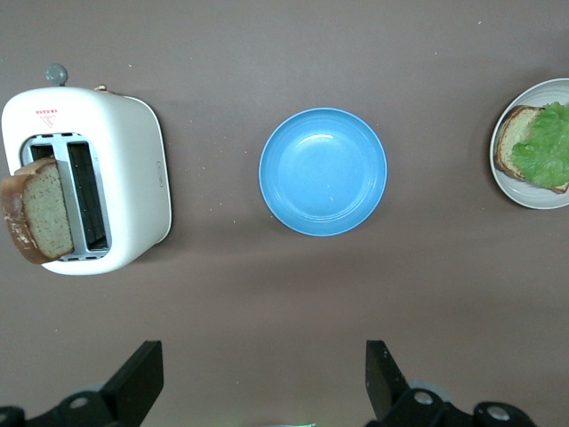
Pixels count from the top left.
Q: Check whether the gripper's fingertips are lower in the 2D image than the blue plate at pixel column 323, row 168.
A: yes
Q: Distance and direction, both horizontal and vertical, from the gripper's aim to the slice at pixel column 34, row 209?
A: left: 249 mm, then up: 54 mm
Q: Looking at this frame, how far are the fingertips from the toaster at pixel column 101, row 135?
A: 334 mm
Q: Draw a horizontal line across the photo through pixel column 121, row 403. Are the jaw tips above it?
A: yes
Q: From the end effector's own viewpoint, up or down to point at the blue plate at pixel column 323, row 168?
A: up
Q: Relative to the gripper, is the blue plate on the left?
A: no
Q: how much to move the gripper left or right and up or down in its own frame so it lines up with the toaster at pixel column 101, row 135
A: left: 199 mm, then up: 134 mm
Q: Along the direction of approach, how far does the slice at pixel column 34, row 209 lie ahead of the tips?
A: 189 mm
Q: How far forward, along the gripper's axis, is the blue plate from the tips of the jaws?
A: 394 mm
